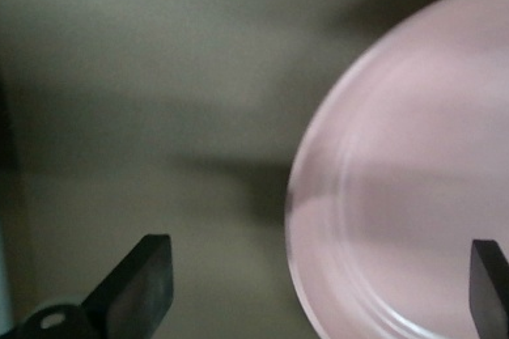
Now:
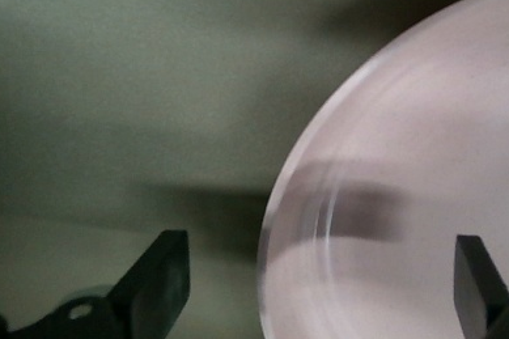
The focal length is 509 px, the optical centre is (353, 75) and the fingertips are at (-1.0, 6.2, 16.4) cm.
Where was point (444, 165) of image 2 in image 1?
[438, 139]
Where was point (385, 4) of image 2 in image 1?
out of view
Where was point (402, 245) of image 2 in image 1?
[405, 210]
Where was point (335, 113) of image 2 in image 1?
[343, 95]
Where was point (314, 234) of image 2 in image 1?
[331, 200]
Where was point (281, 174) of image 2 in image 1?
[300, 149]
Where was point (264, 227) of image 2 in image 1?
[291, 190]
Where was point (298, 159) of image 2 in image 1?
[313, 136]
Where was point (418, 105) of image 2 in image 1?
[415, 86]
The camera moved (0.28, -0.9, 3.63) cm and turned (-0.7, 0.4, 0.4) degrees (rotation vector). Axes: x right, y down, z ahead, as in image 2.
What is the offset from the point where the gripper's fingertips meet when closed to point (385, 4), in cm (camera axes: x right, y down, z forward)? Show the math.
In image 1: out of view, so can't triangulate
Depth ≈ 15.6 cm
Right of the camera = (x − centre x) × depth ÷ focal length = (385 − 353) × 15.6 ÷ 509 = 1.0 cm
Down from the camera = (y − centre y) × depth ÷ focal length = (4 − 75) × 15.6 ÷ 509 = -2.2 cm
Offset = (right, down, depth) − fingertips = (1.0, -2.2, 15.6) − (-1.0, 6.2, 16.4) = (2.0, -8.4, -0.8) cm
Would the fingertips close on that exact spot? no
